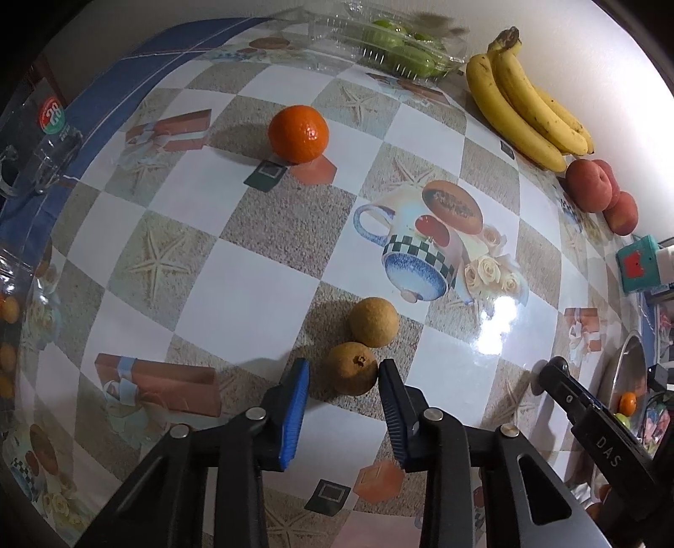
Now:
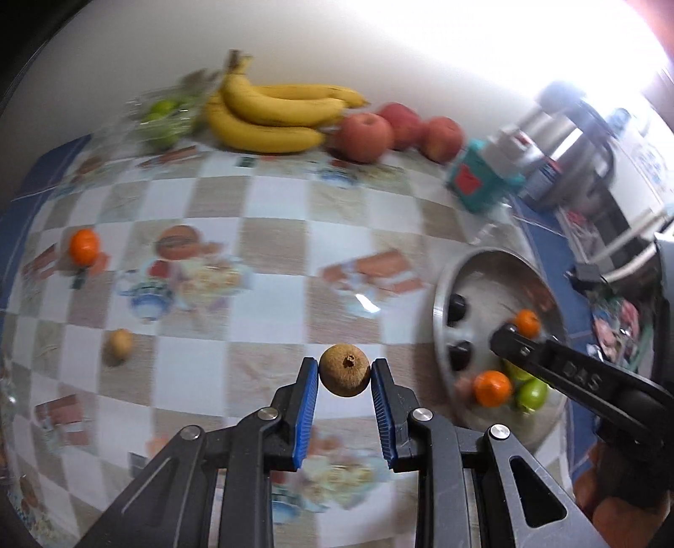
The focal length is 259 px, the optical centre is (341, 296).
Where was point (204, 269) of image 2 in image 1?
[489, 260]
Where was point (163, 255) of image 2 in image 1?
[435, 212]
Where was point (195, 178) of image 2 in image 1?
[463, 135]
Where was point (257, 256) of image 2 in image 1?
[531, 270]
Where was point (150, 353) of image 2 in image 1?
[411, 347]
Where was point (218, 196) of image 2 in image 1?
[492, 175]
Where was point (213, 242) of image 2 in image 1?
[494, 229]
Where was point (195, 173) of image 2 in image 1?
[461, 129]
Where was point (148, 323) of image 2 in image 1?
[411, 301]
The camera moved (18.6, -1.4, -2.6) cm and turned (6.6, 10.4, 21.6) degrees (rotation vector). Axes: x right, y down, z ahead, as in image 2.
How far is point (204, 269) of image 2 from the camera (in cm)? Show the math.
Same point in image 1: (489, 260)
Lens distortion: too large to triangulate
Depth ≈ 21.1 cm
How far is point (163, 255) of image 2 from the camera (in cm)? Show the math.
Same point in image 1: (435, 212)
Lens distortion: too large to triangulate
Depth ≈ 20.5 cm
